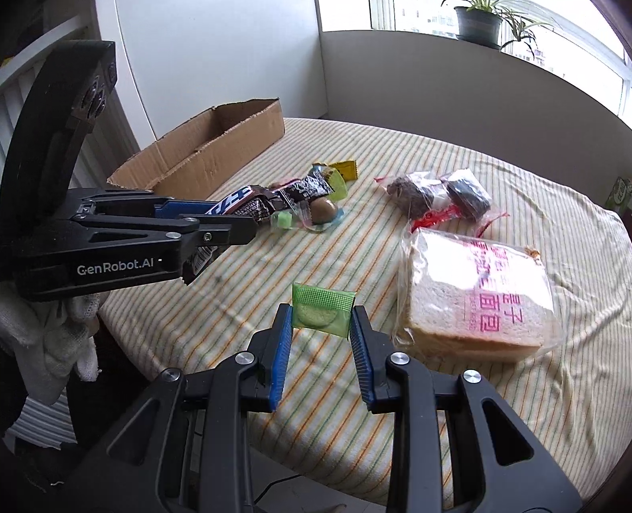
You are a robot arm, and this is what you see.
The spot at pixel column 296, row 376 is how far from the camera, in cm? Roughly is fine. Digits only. 14
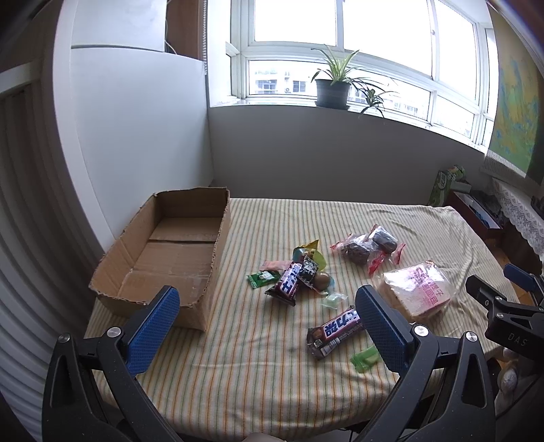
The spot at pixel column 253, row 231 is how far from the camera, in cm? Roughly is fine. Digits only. 38
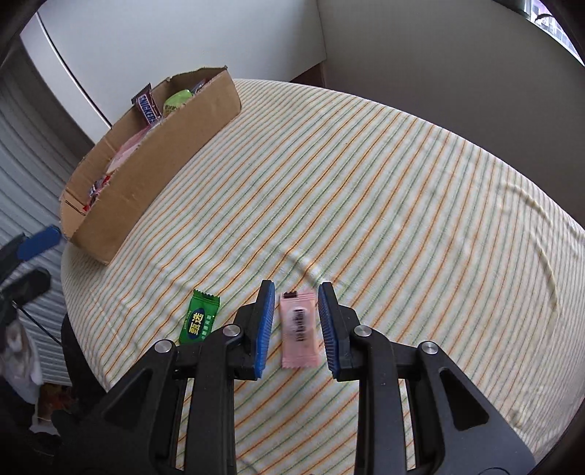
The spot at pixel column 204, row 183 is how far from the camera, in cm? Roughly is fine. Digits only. 20
